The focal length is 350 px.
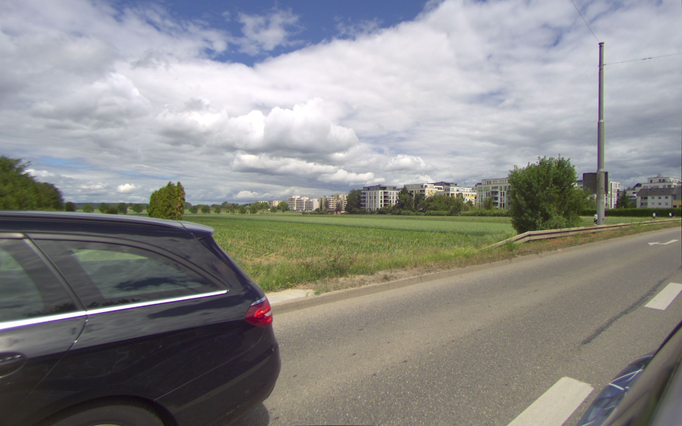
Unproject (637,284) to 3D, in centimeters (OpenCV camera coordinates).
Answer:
(601, 145, 703)

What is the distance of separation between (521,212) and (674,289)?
862 cm

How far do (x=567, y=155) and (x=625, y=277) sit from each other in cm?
878

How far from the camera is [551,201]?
1456cm

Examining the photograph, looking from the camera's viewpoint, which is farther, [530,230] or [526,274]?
[530,230]

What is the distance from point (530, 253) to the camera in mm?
10554

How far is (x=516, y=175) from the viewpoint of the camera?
15735 mm

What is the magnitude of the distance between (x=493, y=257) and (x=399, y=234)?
25464 mm

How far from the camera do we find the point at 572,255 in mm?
11302

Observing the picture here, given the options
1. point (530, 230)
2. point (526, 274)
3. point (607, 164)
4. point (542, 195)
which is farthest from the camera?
point (607, 164)

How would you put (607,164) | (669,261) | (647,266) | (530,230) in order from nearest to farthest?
(647,266) → (669,261) → (530,230) → (607,164)

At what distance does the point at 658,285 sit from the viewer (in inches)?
275

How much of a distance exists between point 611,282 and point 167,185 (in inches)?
828

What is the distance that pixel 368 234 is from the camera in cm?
3651

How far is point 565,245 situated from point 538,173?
10.6 feet

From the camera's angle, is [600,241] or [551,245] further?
[600,241]

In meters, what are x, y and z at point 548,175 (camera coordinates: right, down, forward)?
(8.64, -1.32, 14.33)

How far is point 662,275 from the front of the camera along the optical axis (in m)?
8.06

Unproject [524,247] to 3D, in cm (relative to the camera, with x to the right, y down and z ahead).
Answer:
(591, 117, 1106)

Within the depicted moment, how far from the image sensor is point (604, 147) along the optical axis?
65.7 feet

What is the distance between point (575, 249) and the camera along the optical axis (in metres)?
13.0

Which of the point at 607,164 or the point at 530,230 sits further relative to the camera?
the point at 607,164

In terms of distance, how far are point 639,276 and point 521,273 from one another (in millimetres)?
2630
